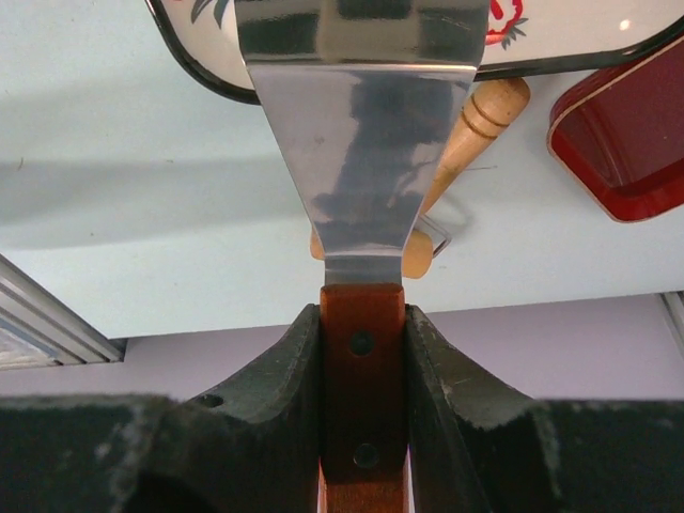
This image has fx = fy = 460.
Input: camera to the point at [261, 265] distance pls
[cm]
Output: 42.8
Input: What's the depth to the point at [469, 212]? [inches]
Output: 14.7
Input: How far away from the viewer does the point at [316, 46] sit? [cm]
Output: 8.4
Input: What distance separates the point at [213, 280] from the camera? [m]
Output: 0.445
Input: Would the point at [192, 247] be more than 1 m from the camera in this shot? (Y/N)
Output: N
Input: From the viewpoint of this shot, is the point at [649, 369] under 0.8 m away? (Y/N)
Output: Y
